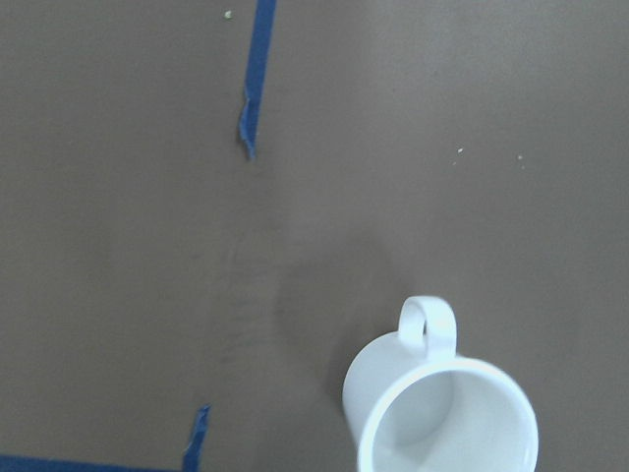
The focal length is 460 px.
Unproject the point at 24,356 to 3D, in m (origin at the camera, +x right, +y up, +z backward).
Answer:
(-0.149, -0.061, -0.233)

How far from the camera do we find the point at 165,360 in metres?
0.24

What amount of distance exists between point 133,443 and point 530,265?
243 millimetres

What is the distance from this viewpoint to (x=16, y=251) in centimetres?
23.0

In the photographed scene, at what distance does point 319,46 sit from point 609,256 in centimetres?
21.1

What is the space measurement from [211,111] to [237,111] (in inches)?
0.52

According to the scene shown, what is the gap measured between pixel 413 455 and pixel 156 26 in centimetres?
26.9

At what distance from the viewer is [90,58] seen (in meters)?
0.23

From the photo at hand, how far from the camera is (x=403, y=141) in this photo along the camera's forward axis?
252 millimetres

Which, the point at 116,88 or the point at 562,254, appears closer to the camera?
the point at 116,88

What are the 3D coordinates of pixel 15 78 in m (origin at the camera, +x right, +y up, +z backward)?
(-0.150, 0.080, -0.228)

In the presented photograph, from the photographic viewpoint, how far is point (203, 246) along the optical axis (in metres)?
0.24

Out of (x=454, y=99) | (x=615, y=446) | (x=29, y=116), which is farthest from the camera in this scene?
(x=615, y=446)

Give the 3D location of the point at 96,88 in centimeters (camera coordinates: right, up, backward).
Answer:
(-11.1, 7.7, -23.3)

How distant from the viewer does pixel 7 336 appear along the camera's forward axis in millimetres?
231

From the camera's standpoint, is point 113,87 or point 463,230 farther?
point 463,230

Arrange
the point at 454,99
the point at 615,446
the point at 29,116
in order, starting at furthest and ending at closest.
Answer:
1. the point at 615,446
2. the point at 454,99
3. the point at 29,116

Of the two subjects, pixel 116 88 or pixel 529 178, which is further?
pixel 529 178

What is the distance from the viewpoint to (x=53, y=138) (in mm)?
231

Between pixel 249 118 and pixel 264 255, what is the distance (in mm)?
73

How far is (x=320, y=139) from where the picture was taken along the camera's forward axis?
0.811 feet

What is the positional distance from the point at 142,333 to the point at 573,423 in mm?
257

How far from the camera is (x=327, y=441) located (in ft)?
0.84
